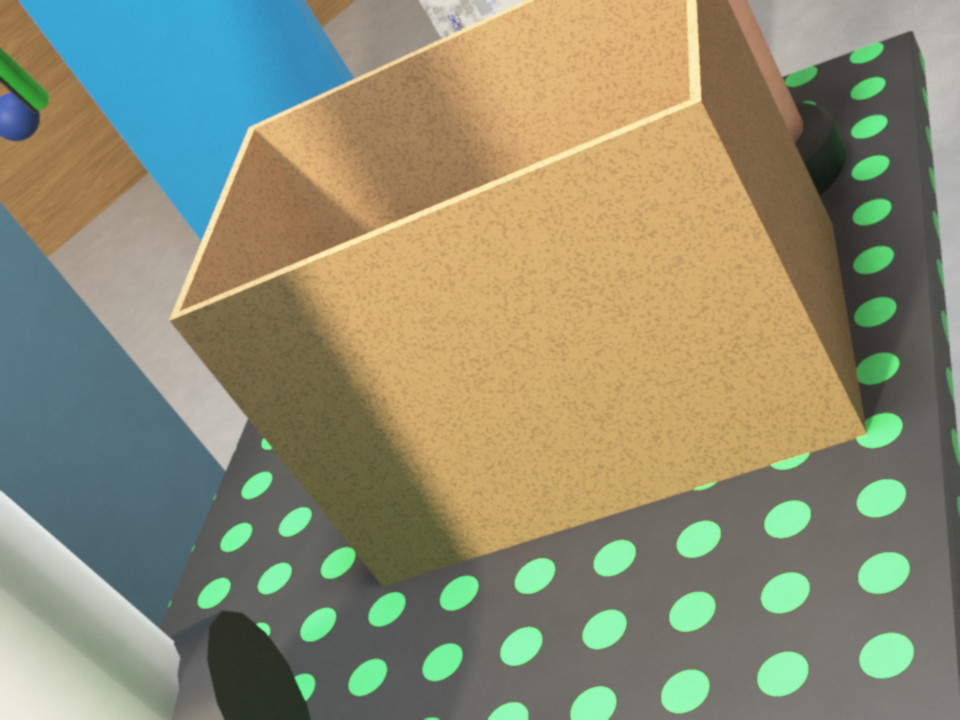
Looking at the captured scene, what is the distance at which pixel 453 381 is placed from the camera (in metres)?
0.794

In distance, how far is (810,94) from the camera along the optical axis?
3.533 ft

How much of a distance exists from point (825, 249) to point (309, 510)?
0.376 meters

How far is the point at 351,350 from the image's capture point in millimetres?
787

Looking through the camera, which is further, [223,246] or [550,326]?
[223,246]

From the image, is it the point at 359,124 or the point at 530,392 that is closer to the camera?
the point at 530,392

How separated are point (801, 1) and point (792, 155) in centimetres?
248.7

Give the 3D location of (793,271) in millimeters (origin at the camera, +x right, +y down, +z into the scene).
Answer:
(157, -44, 752)

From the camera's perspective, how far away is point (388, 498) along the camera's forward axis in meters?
0.853

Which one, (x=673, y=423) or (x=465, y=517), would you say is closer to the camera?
(x=673, y=423)

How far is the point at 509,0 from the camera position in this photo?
257.7cm

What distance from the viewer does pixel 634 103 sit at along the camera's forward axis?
2.953 ft

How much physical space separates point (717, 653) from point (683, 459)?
122mm

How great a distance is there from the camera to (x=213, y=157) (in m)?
2.434

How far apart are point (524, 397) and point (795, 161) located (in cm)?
23.3

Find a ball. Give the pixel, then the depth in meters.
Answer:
(16, 119), 0.879 meters

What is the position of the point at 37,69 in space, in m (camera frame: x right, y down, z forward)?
(-1.248, -0.820, 4.231)

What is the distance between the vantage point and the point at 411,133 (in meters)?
0.927
